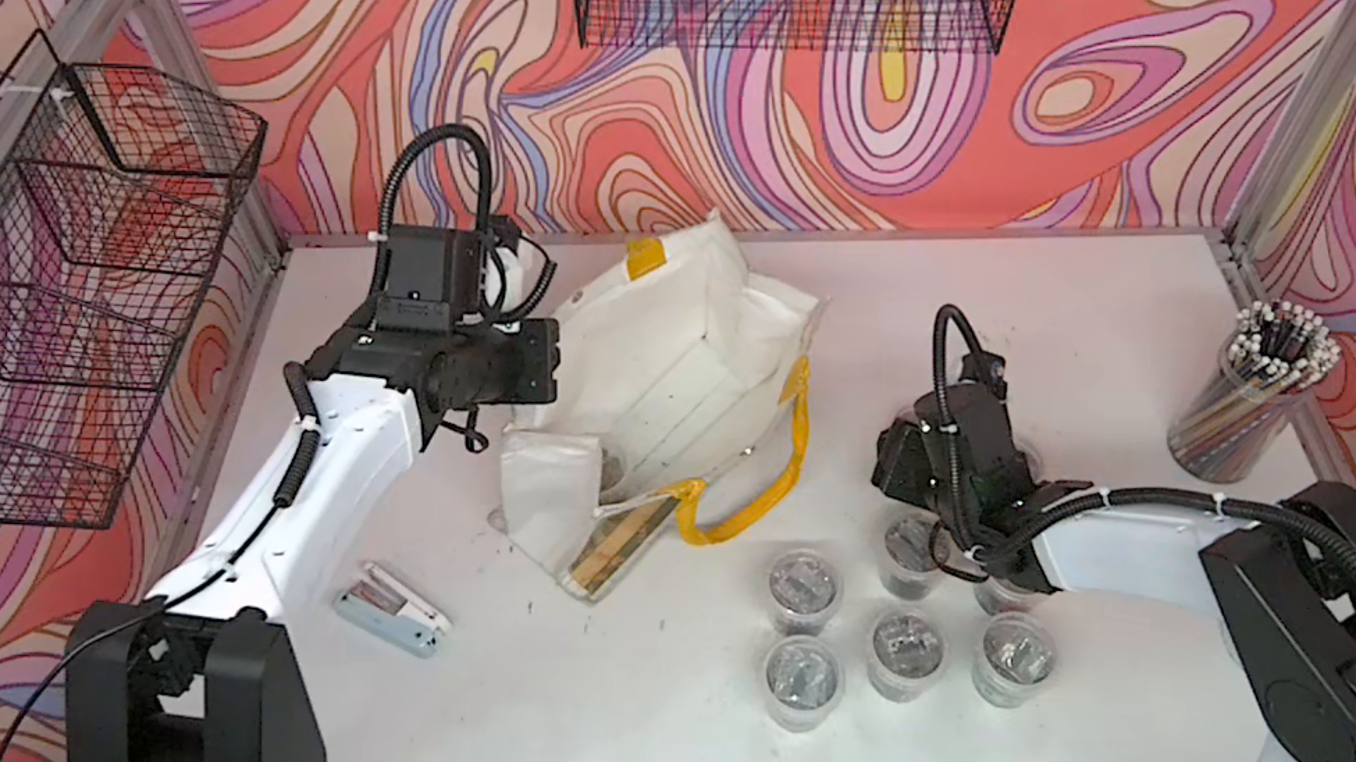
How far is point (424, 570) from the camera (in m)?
0.948
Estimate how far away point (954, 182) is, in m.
1.212
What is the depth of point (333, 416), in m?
0.568
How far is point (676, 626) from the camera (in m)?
0.914
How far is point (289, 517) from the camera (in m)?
0.502
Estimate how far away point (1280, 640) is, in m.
0.494
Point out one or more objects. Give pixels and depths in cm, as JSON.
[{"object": "pencil holder with pencils", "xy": [1232, 422], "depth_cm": 95.3}, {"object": "silver stapler", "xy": [384, 608], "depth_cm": 90.5}]
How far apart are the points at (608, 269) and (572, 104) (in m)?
0.302
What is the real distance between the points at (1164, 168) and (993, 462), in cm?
61.1
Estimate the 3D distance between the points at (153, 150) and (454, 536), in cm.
47.6
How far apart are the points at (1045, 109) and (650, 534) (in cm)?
63.5
